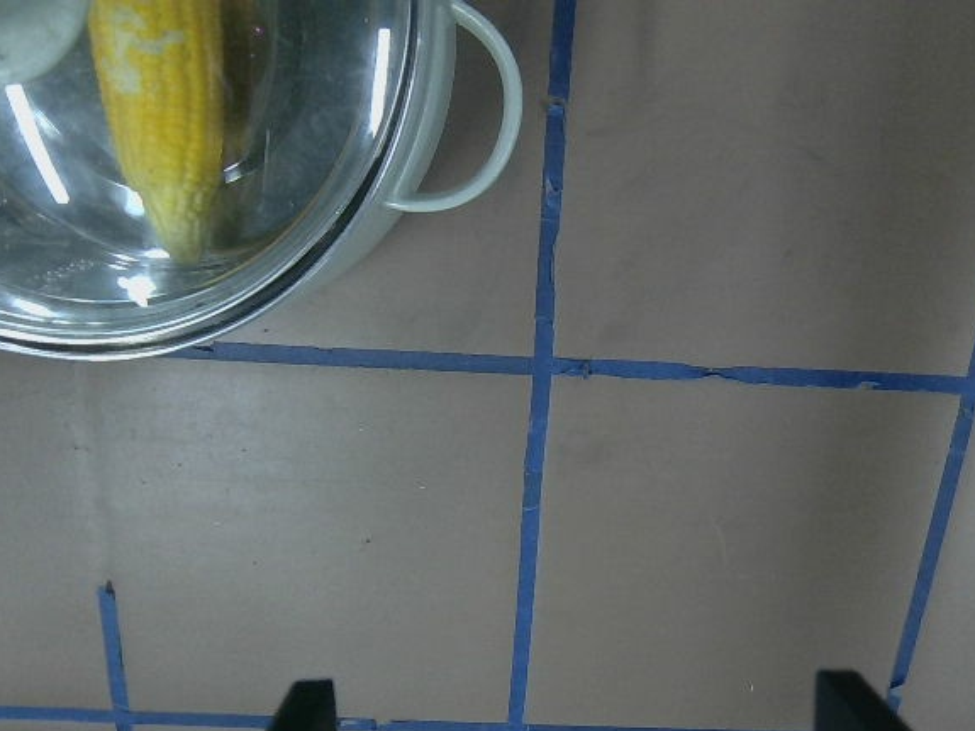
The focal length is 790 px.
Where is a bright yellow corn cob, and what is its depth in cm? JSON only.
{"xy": [156, 50], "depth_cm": 28.4}
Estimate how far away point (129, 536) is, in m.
0.45
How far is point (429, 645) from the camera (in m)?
0.48
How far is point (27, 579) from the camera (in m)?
0.46
